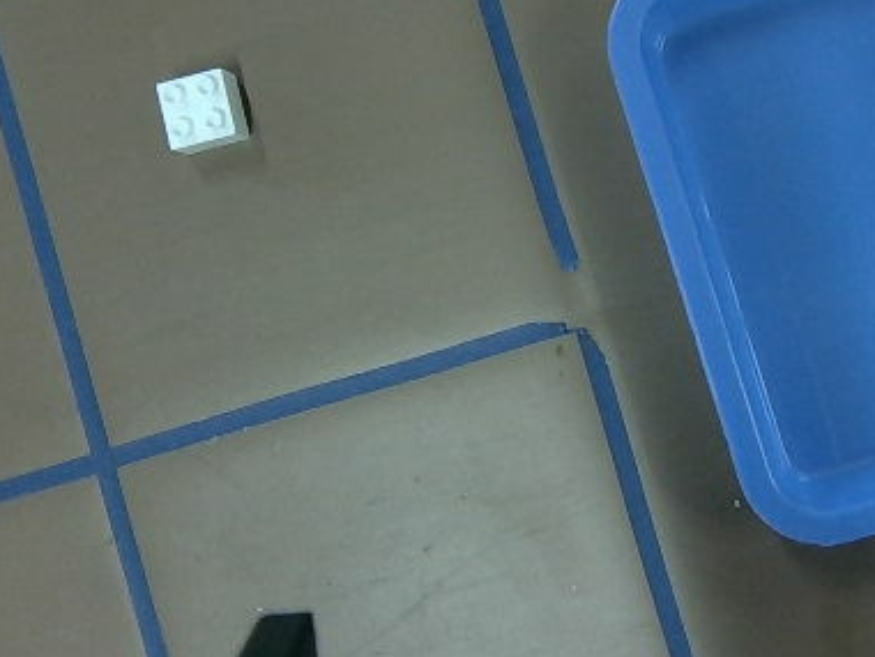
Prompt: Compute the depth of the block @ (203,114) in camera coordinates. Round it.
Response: 49 cm

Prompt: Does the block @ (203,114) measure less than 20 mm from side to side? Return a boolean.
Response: false

